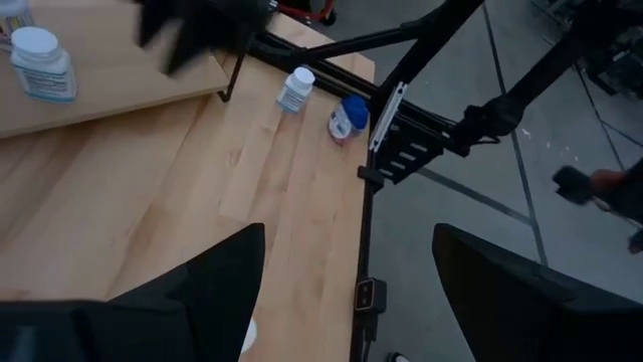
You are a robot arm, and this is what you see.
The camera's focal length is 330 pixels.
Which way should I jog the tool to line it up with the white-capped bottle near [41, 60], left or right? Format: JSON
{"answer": "left"}
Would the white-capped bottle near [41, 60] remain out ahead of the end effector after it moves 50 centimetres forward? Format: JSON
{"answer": false}
